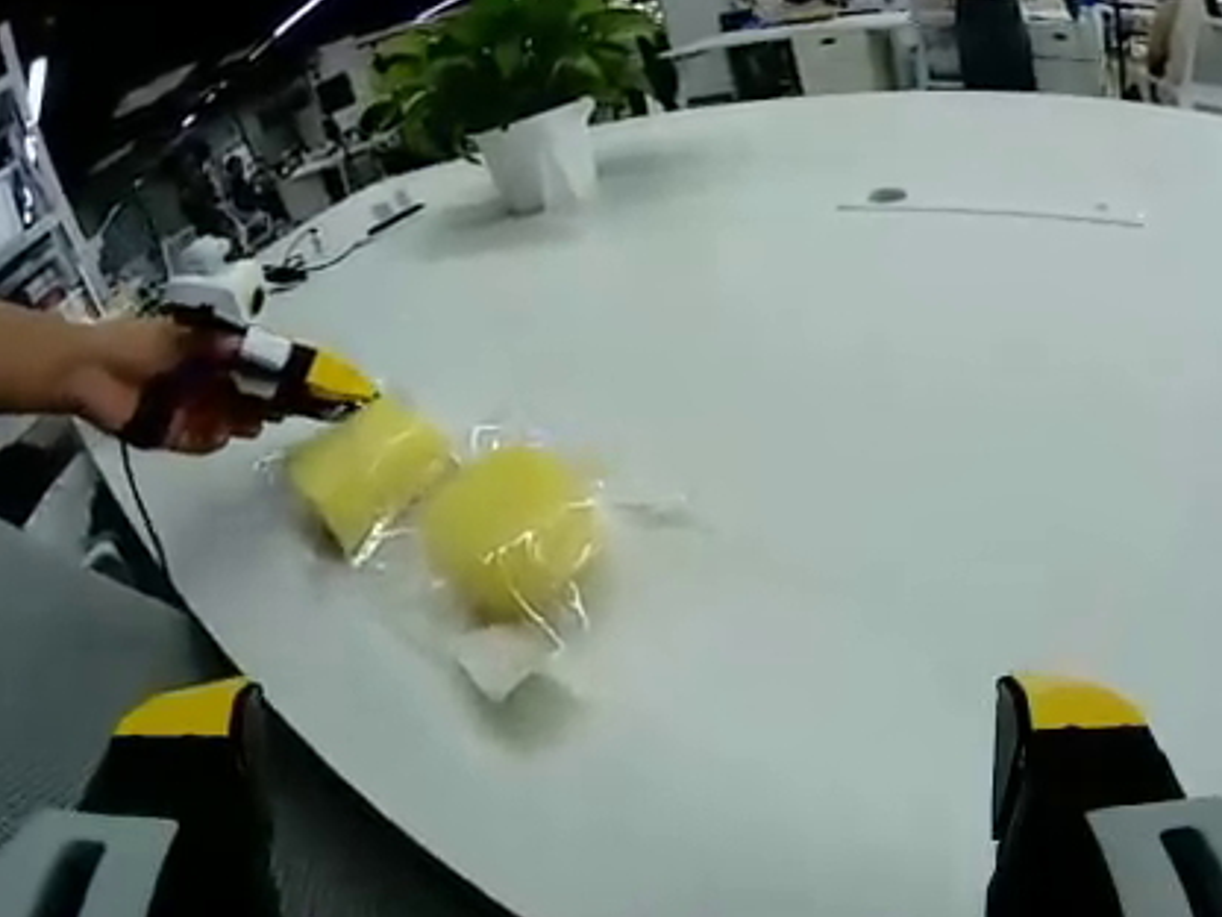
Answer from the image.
### If y increases upward from the bottom of the image, is the y of the potted plant minus the y of the yellow silicone block located at (512, 530) positive or negative?
Positive.

### With only the camera's flash lighting them and equally reflective surfaces, which should I tell someone will look brighter, the potted plant or the yellow silicone block located at (512, 530)?
The yellow silicone block.

